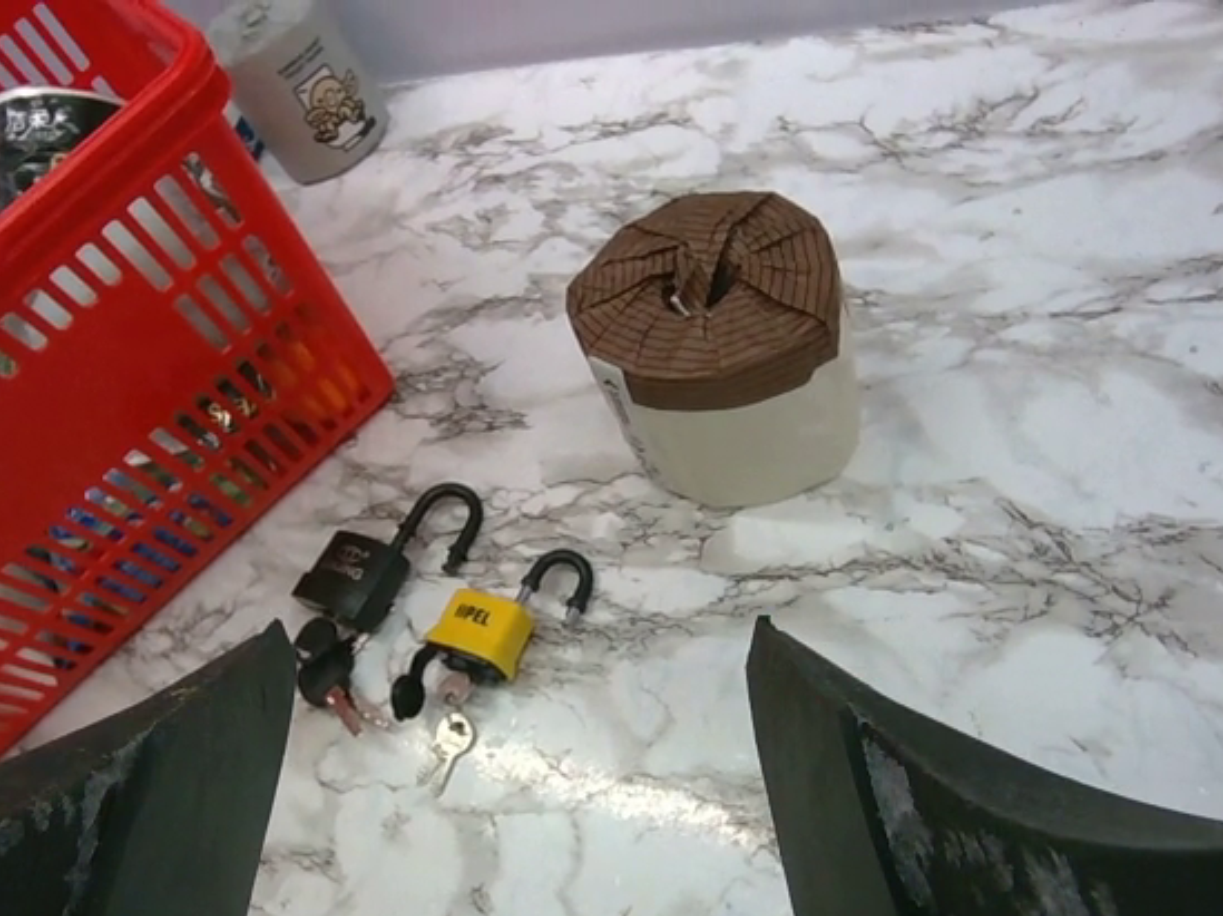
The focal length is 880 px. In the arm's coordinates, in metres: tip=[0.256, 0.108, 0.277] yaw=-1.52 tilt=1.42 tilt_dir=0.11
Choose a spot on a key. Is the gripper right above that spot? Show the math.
Key: at (455, 734)
Going straight down, the gripper lands at: (770, 891)
Offset right in the picture: about -0.147 m
Offset up in the picture: about 0.084 m
Picture right, in the arm's axes = (cos(yaw), sin(yaw)) = (cos(-1.52), sin(-1.52)) = (0.051, -0.999)
Picture up, in the arm's axes = (-sin(yaw), cos(yaw)) = (0.999, 0.051)
Move = offset right * picture right + offset up * picture up = -0.147 * (0.051, -0.999) + 0.084 * (0.999, 0.051) = (0.076, 0.151) m
Goal = tip + move = (0.256, 0.108) + (0.076, 0.151) = (0.332, 0.259) m
Length of the move = sqrt(0.076^2 + 0.151^2) = 0.169 m
Lined up (within 0.02 m)? 0.169 >= 0.02, so no
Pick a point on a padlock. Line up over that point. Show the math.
Padlock: at (482, 634)
Going straight down, the gripper lands at: (770, 891)
Offset right in the picture: about -0.121 m
Offset up in the picture: about 0.123 m
Picture right, in the arm's axes = (cos(yaw), sin(yaw)) = (cos(-1.52), sin(-1.52)) = (0.051, -0.999)
Picture up, in the arm's axes = (-sin(yaw), cos(yaw)) = (0.999, 0.051)
Move = offset right * picture right + offset up * picture up = -0.121 * (0.051, -0.999) + 0.123 * (0.999, 0.051) = (0.117, 0.127) m
Goal = tip + move = (0.256, 0.108) + (0.117, 0.127) = (0.373, 0.235) m
Length of the move = sqrt(0.117^2 + 0.127^2) = 0.173 m
Lined up already (within 0.02 m)? 0.173 >= 0.02, so no
